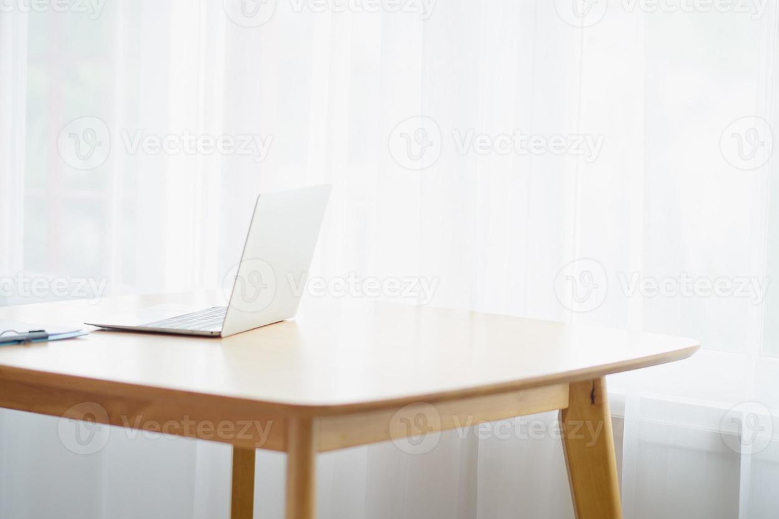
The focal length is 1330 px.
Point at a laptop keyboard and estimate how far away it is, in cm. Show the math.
Pixel: (193, 321)
Edges: (141, 326), (225, 318)
Size in the image = sqrt((225 - 141)**2 + (326 - 318)**2) = 84 px
Actual size ~ 12.8 cm
Depth = focal length * actual size / size in the image = 1330 * 12.8 / 84 = 202.7 cm
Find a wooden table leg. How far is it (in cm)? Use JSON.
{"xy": [596, 493], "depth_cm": 206.1}
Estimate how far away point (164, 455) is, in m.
2.849
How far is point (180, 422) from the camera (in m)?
1.673
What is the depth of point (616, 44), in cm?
239.9
